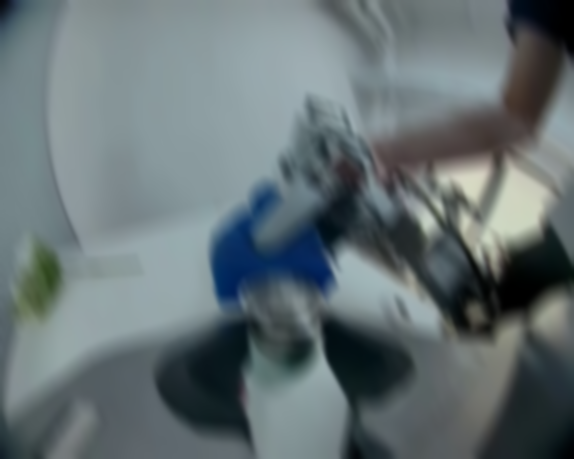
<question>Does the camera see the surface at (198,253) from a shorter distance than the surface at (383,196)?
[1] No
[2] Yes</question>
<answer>1</answer>
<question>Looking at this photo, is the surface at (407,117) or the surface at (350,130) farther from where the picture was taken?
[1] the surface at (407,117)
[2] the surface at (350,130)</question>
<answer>1</answer>
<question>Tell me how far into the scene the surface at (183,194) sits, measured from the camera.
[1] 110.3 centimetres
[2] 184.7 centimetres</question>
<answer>1</answer>
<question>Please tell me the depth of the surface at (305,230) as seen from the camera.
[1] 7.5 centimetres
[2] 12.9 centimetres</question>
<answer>2</answer>
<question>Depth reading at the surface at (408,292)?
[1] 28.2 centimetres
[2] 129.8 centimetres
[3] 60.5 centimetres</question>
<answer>1</answer>
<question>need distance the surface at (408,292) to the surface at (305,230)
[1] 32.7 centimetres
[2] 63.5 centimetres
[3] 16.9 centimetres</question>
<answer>1</answer>
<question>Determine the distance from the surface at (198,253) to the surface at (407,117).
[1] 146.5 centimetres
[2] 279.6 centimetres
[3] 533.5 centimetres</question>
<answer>2</answer>
